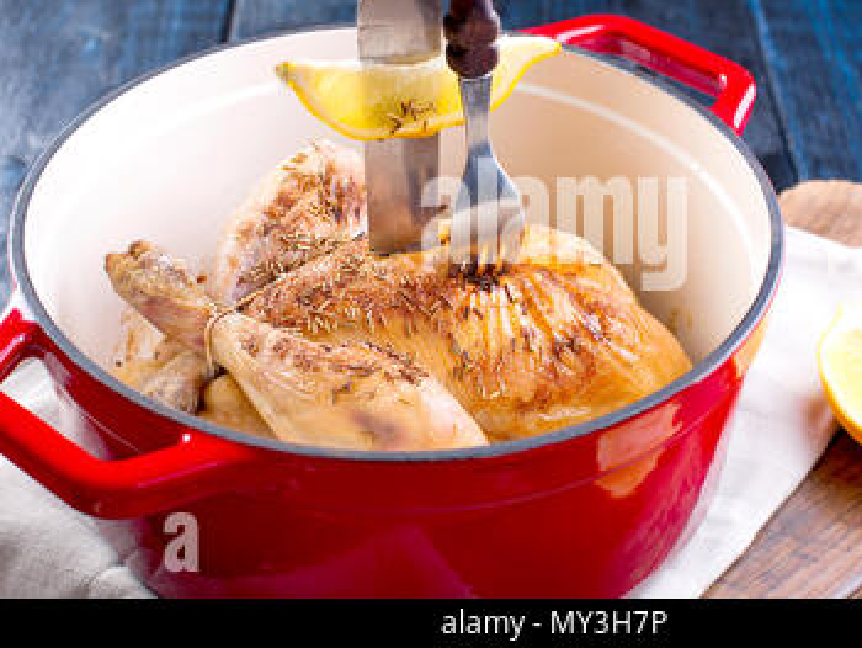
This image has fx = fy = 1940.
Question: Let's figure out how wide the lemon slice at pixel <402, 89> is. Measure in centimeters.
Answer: Something like 2 centimeters.

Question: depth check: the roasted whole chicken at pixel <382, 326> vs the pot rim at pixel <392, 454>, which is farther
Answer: It's the roasted whole chicken.

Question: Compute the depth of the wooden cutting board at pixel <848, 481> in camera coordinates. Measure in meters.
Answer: The camera is 0.63 meters from the wooden cutting board at pixel <848, 481>.

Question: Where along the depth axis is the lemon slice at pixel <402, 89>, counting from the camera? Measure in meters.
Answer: 0.58 meters, roughly.

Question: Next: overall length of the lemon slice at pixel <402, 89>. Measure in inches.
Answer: 3 inches, roughly.

